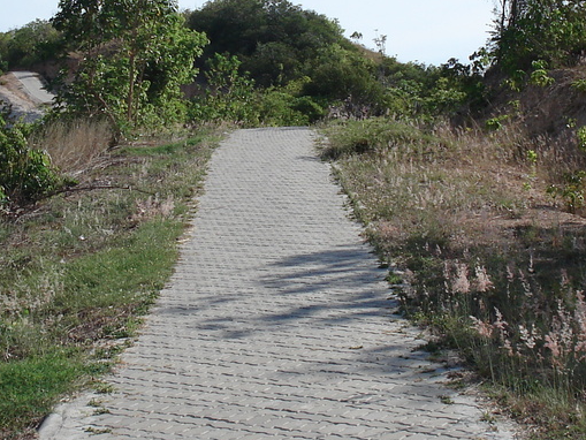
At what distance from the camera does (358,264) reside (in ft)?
31.3

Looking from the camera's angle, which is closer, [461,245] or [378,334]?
[378,334]

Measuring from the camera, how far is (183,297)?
8.60 meters

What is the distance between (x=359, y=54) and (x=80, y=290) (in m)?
28.2

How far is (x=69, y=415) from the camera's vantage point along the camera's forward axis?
18.8 feet

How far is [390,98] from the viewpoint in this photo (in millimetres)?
21876

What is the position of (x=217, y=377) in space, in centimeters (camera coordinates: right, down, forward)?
(-51, 103, 640)

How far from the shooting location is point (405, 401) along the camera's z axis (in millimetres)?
5766

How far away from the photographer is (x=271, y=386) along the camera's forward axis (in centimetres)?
617

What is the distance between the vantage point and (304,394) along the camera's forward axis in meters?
5.97

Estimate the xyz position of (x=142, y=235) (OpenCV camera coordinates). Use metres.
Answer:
(-1.77, 0.17, 11.07)

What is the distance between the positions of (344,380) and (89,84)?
14.9 metres

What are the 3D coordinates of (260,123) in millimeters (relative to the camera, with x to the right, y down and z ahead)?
(-909, -2694, 26290)

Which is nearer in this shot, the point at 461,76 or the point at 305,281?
the point at 305,281

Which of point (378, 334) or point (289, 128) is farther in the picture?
point (289, 128)

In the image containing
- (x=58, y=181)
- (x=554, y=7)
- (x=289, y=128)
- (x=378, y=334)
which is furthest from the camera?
(x=289, y=128)

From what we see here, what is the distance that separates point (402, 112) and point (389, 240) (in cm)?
1045

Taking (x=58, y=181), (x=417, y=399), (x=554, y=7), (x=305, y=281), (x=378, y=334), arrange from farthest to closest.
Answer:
(x=554, y=7), (x=58, y=181), (x=305, y=281), (x=378, y=334), (x=417, y=399)

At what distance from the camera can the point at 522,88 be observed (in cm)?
1845

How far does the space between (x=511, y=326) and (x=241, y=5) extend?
127 ft

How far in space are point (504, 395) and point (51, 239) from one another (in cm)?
692

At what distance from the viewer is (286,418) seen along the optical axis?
5.58 metres

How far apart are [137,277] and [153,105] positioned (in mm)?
12372
